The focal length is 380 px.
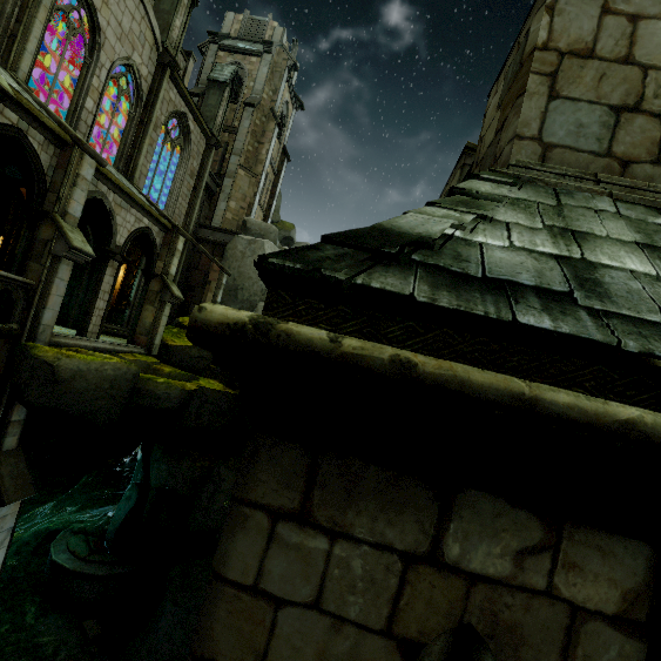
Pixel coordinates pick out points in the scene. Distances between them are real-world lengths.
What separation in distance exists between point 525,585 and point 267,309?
1.51m

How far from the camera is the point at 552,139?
3143 millimetres

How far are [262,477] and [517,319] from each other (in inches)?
48.6

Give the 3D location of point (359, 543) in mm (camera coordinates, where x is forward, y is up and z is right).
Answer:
(1488, -856, 115)

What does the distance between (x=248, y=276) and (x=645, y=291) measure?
23470 millimetres

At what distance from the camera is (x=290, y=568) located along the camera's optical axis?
1.48 metres

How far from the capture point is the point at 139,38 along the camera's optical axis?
16.1m

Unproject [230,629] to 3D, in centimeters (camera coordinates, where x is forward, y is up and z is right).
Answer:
(146, -121, -41)

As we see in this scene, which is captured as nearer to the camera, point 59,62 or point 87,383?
point 87,383

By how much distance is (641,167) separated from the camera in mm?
3085

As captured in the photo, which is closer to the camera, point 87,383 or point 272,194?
point 87,383

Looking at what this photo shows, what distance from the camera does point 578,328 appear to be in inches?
62.0

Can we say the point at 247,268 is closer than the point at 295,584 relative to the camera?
No

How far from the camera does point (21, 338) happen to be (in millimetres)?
9639

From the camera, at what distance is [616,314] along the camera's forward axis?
5.70 ft

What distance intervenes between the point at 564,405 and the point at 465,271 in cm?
79

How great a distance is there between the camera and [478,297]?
167 cm

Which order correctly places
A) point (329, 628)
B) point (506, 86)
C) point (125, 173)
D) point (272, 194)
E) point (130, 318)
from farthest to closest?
1. point (272, 194)
2. point (130, 318)
3. point (125, 173)
4. point (506, 86)
5. point (329, 628)

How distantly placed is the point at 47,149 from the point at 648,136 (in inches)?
498

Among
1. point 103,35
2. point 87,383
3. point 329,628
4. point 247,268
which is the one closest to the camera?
point 329,628

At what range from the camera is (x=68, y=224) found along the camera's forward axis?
1040cm

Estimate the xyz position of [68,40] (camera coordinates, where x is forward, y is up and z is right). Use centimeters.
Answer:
(1307, 1006, -913)

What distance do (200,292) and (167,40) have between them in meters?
13.2
